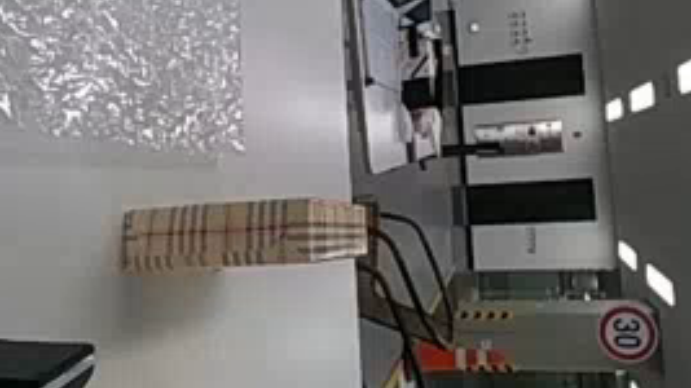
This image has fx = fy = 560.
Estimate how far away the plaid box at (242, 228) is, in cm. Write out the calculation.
True size ≈ 2.9 cm
Opposite edges: (241, 202), (245, 264)
Size in pixels = √((245 − 241)² + (264 − 202)²) = 62 px
Distance from the camera = focal length × true size / size in pixels = 560 × 2.9 / 62 = 26.2 cm
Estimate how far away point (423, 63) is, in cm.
157.9
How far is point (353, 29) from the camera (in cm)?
123.4
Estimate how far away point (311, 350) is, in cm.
53.2
